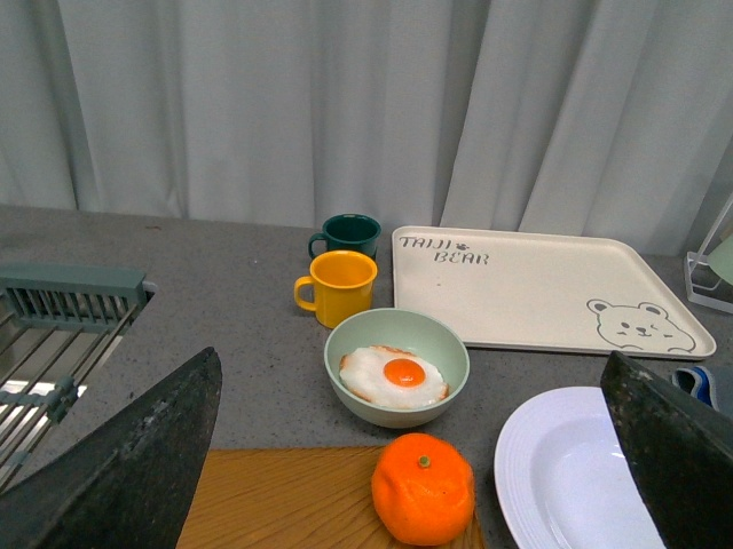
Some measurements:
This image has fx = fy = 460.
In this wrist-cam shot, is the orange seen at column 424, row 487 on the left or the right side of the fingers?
Looks like right.
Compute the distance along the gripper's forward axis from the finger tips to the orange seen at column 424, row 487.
Approx. 0.114 metres.
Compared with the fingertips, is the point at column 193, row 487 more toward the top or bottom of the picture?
The point at column 193, row 487 is closer to the bottom edge than the fingertips.
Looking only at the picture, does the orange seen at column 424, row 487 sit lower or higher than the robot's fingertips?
The orange seen at column 424, row 487 is lower in the picture.
